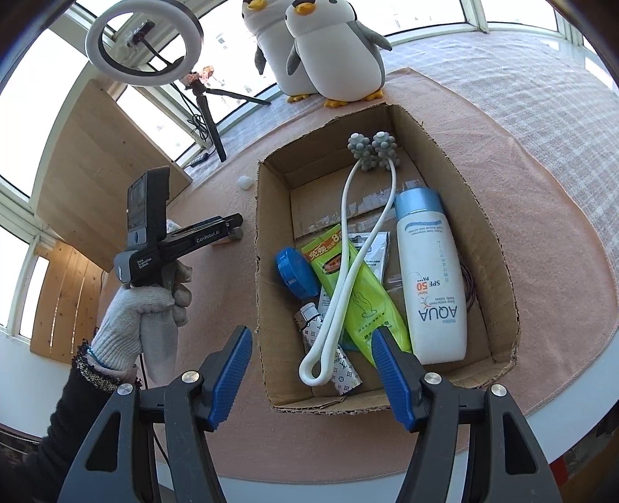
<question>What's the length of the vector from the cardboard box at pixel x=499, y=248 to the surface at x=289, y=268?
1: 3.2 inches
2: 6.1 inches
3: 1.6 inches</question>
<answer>2</answer>
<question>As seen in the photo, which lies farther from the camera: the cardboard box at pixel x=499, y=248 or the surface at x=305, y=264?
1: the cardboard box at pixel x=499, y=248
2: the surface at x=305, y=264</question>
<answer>2</answer>
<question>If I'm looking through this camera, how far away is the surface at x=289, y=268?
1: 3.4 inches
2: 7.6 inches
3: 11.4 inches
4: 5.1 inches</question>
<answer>2</answer>
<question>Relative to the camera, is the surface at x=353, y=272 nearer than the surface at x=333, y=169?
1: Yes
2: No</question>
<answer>1</answer>
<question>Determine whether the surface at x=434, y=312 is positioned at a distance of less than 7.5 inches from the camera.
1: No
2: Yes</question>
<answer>2</answer>
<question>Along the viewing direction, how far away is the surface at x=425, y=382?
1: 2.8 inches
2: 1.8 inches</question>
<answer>1</answer>
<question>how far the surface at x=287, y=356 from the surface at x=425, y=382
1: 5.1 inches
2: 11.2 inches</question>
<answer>1</answer>
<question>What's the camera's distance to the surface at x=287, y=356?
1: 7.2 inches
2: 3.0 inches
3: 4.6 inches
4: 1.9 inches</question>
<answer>1</answer>
